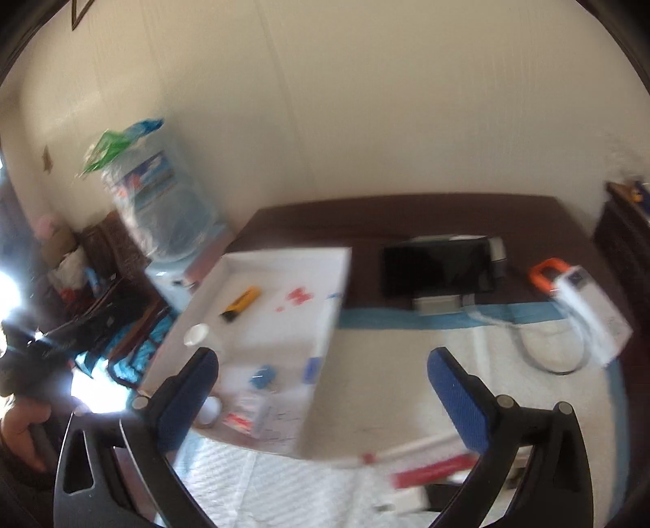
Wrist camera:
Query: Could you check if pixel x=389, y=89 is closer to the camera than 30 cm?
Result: no
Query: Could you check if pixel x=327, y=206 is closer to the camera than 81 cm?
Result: yes
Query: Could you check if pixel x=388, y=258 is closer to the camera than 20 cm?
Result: no
